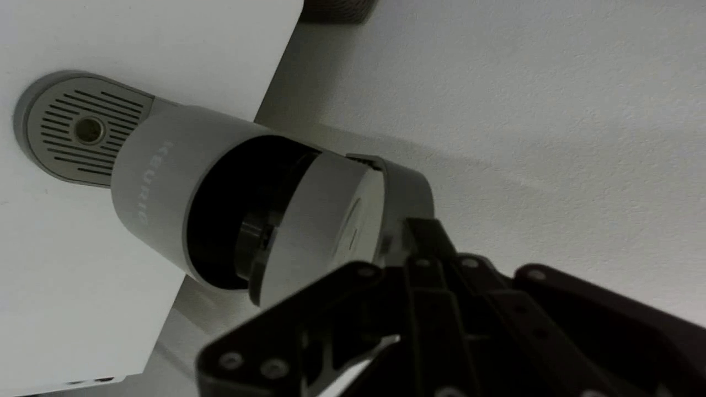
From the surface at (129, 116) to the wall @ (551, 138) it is 0.56 m.
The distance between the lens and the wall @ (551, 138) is 0.60 m.
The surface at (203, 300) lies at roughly 0.81 m from the camera.
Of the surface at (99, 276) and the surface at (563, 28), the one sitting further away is the surface at (563, 28).
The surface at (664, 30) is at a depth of 0.56 m.
